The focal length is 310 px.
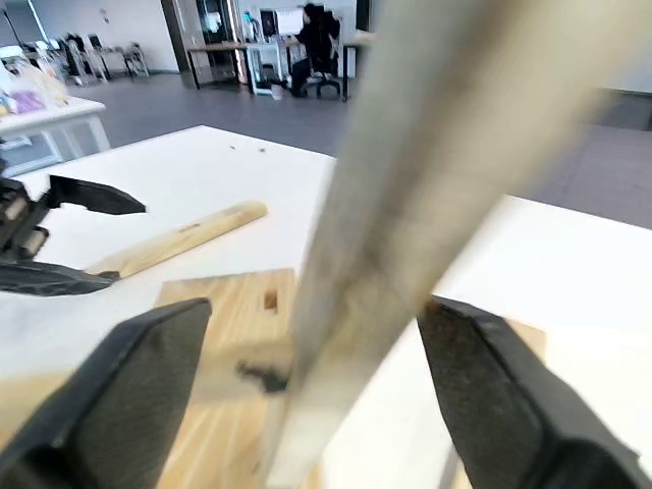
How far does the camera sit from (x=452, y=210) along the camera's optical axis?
0.206 feet

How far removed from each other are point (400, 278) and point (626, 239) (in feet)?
1.33

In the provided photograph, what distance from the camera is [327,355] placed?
0.282 feet

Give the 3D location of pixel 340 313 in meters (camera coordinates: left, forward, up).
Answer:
(-0.005, 0.079, -0.012)

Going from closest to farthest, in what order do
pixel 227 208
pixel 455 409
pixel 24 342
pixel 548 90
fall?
pixel 548 90
pixel 455 409
pixel 24 342
pixel 227 208

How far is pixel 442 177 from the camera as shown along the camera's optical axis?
2.35 inches

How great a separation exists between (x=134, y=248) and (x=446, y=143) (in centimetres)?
39.6

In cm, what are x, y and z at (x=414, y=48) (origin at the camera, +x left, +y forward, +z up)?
(-1.8, 6.1, 4.3)

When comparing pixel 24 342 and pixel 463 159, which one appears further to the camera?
pixel 24 342

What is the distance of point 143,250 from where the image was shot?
367 millimetres

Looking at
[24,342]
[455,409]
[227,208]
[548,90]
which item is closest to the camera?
[548,90]

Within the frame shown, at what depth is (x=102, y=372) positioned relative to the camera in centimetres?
5.8

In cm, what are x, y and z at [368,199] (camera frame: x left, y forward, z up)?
(-1.1, 7.1, 1.6)

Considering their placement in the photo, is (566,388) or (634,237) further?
(634,237)

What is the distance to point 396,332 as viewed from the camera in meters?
0.08

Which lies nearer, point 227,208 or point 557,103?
point 557,103

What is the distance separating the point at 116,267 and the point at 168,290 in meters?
0.09

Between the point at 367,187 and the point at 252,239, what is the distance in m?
0.33

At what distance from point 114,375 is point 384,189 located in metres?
0.06

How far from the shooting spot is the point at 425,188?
6.2 cm

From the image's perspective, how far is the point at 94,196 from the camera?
0.27m

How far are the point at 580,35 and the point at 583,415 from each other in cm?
6.3

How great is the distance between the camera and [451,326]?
0.244 feet
